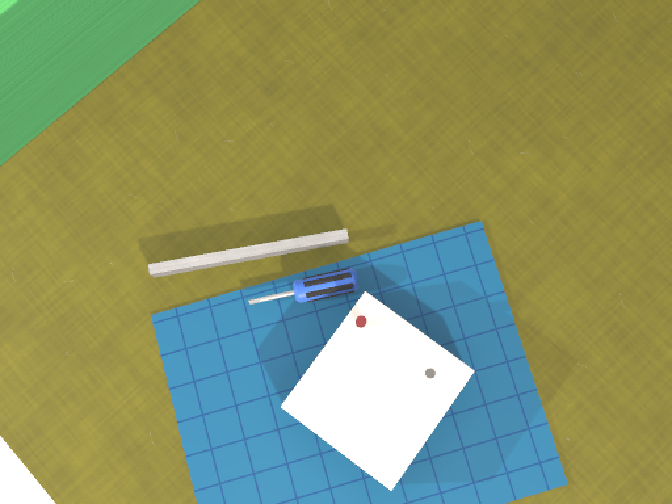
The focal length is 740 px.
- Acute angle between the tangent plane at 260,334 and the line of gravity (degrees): 90°
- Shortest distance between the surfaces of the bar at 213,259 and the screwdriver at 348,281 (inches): 1.0 inches
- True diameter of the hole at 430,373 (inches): 0.4 inches
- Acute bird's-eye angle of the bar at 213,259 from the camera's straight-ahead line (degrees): 79°
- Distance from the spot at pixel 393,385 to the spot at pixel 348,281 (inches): 4.0 inches
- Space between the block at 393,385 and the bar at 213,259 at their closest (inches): 2.1 inches
